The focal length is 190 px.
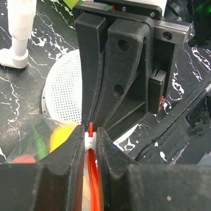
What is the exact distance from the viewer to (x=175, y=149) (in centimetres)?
49.1

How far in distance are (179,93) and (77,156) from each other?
0.513 metres

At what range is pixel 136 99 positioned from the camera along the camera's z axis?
17.0 centimetres

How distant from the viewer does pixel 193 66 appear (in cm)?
59.9

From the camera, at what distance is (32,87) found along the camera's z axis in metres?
0.385

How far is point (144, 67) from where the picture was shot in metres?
0.135

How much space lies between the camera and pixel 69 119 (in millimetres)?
330

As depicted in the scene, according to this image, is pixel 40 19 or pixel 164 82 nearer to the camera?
pixel 164 82

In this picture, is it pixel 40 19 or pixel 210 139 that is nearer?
pixel 40 19

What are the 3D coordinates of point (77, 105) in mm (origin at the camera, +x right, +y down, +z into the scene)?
(-52, 0, 343)

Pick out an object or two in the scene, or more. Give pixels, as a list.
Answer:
- orange-red zipper (91, 175)

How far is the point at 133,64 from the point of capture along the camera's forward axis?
120mm

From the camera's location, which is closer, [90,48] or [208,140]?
[90,48]

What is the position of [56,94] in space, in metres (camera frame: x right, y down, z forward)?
(-0.087, -0.019, 0.332)

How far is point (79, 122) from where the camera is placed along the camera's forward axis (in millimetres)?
336

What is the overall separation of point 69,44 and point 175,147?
36.5 cm

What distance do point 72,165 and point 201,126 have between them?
53.5cm

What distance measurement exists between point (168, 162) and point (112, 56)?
0.413 m
